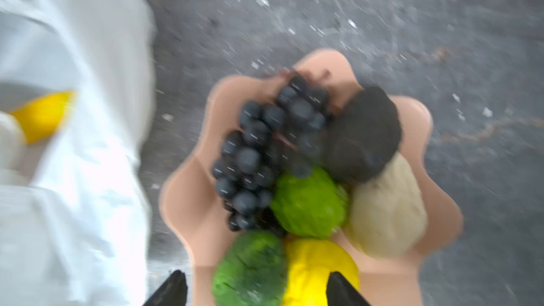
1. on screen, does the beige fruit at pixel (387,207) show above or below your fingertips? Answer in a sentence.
In the image, the beige fruit at pixel (387,207) is above the fingertips.
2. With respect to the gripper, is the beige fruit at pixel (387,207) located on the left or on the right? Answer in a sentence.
Relative to the end effector, the beige fruit at pixel (387,207) falls on the right.
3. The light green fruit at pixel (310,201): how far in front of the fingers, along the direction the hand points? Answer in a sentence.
The gripper's remaining advance to be level with the light green fruit at pixel (310,201) is 7.2 cm.
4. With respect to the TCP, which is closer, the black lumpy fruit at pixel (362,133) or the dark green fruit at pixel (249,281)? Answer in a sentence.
Among the black lumpy fruit at pixel (362,133) and the dark green fruit at pixel (249,281), the end effector's fingertips are closer to the dark green fruit.
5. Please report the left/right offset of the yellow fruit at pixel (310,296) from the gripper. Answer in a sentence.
Measured sideways from the fingers, the position of the yellow fruit at pixel (310,296) is 4.1 cm right.
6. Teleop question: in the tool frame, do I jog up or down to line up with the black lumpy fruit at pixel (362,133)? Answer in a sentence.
In the gripper's own frame, the vertical direction toward the black lumpy fruit at pixel (362,133) is up.
